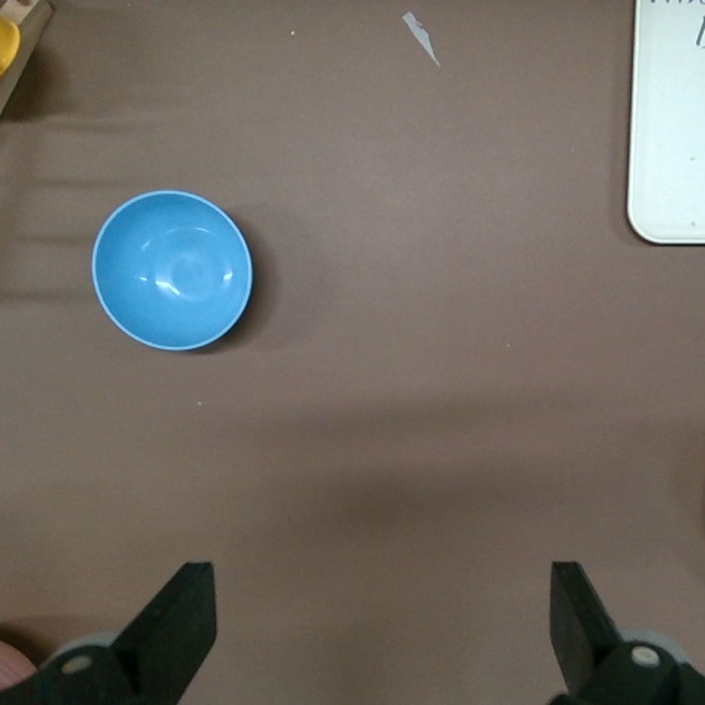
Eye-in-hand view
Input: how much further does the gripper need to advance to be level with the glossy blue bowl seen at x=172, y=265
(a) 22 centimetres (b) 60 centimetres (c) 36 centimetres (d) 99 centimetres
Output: c
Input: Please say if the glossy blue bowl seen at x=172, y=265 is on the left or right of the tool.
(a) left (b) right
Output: a
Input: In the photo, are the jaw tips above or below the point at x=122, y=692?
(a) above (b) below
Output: a
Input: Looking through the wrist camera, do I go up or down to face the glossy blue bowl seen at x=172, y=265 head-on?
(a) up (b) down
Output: a
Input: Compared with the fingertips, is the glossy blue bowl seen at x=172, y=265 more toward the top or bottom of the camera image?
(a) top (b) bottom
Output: a
